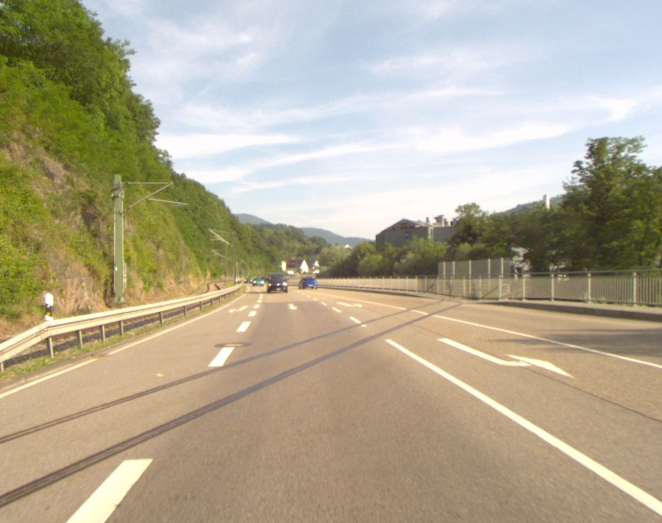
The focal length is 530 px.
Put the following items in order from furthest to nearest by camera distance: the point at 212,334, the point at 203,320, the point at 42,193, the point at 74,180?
the point at 74,180 → the point at 42,193 → the point at 203,320 → the point at 212,334

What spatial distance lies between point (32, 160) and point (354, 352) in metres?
26.5

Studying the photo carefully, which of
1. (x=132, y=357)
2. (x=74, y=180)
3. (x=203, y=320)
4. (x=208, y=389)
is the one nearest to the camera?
(x=208, y=389)

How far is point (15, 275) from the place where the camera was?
21.1m

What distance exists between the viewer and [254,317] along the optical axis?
21.4 meters

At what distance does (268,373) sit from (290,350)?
2.54 metres

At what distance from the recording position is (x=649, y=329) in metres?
12.6

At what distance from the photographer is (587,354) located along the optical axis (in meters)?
9.59

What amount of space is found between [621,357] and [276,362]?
620 centimetres

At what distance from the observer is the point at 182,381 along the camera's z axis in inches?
342

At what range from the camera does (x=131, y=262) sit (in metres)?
33.9

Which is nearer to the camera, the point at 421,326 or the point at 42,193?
the point at 421,326

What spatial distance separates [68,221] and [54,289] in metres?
7.58

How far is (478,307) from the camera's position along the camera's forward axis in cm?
2121

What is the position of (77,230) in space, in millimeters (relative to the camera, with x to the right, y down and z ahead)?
(-15028, -1767, 30525)

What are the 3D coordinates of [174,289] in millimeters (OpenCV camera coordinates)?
(-15055, 2750, 49463)

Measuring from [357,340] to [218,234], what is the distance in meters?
57.4

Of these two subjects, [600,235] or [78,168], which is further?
[600,235]

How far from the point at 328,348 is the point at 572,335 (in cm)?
546

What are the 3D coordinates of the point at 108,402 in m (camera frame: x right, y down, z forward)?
(-3.19, 2.02, 7.28)

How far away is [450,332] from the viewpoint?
44.2 feet

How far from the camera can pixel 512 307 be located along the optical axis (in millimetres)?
20677

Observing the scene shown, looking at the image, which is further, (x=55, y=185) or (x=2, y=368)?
(x=55, y=185)
